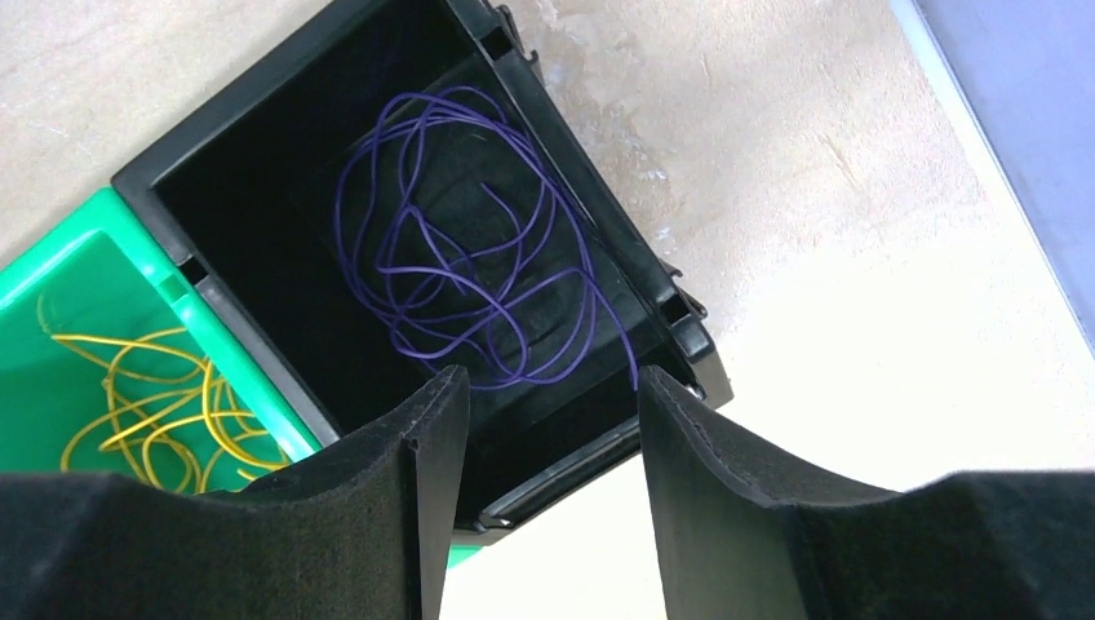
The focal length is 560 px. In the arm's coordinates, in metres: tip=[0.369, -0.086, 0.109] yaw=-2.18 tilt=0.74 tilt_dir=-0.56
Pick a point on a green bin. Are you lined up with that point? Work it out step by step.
Green bin: pixel (52, 258)
Going straight down, the gripper lands at: (565, 319)
Offset right in the image ≈ -0.153 m
Offset up in the image ≈ 0.030 m
Image right, in the arm's axes = (cos(yaw), sin(yaw)) = (cos(-2.18), sin(-2.18)) = (-0.572, -0.820)
Image up, in the arm's axes = (-sin(yaw), cos(yaw)) = (0.820, -0.572)
Move = offset right * image right + offset up * image up = -0.153 * (-0.572, -0.820) + 0.030 * (0.820, -0.572) = (0.112, 0.108) m
Goal = tip + move = (0.369, -0.086) + (0.112, 0.108) = (0.481, 0.022) m
Length of the move = sqrt(0.112^2 + 0.108^2) = 0.156 m
Lined up (within 0.02 m)? 0.156 >= 0.02, so no
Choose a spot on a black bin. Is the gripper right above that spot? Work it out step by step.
Black bin: pixel (245, 207)
Going straight down, the gripper lands at: (565, 319)
Offset right in the image ≈ -0.112 m
Offset up in the image ≈ 0.046 m
Image right, in the arm's axes = (cos(yaw), sin(yaw)) = (cos(-2.18), sin(-2.18)) = (-0.572, -0.820)
Image up, in the arm's axes = (-sin(yaw), cos(yaw)) = (0.820, -0.572)
Move = offset right * image right + offset up * image up = -0.112 * (-0.572, -0.820) + 0.046 * (0.820, -0.572) = (0.102, 0.066) m
Goal = tip + move = (0.369, -0.086) + (0.102, 0.066) = (0.471, -0.020) m
Length of the move = sqrt(0.102^2 + 0.066^2) = 0.121 m
Lined up (within 0.02 m)? 0.121 >= 0.02, so no
